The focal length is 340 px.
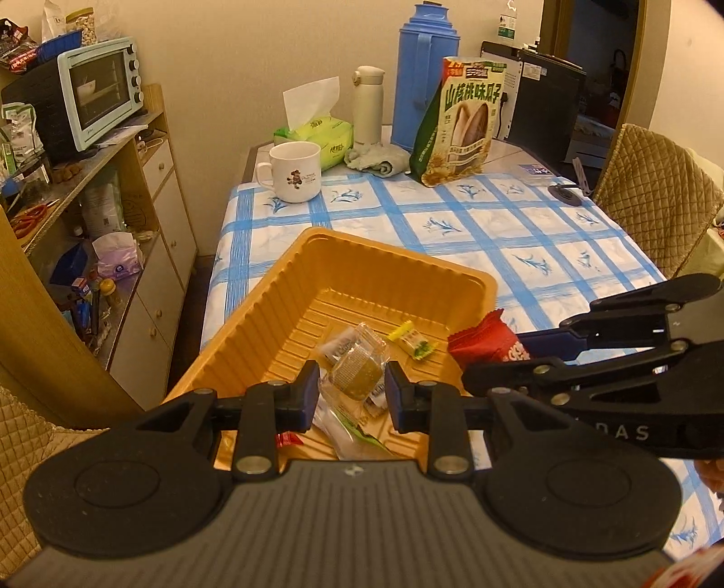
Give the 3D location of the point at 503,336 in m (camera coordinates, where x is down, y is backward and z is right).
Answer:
(0.027, -0.165, 0.079)

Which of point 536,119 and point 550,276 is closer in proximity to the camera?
point 550,276

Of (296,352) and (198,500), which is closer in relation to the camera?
(198,500)

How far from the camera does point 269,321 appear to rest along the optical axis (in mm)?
310

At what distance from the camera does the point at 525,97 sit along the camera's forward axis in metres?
0.867

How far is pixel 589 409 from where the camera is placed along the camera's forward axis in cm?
9.0

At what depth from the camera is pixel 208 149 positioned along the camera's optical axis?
1154mm

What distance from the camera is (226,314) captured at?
0.363 metres

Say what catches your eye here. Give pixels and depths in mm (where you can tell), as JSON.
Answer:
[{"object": "clear-wrapped brown square snack", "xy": [358, 373]}, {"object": "small yellow sweet", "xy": [413, 339], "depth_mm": 329}]

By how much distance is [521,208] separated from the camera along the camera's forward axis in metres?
0.562

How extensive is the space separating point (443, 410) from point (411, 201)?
50.6cm

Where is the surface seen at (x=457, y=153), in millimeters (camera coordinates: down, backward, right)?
(-247, -571, 193)

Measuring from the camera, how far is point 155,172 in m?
0.967

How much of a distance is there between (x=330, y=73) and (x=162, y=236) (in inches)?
32.55

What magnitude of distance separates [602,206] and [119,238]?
1.527m

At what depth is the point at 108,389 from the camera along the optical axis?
0.625 meters

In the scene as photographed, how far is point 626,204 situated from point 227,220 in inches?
44.47

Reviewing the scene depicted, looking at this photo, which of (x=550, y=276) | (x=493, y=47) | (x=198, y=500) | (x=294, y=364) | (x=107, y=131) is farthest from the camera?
(x=493, y=47)
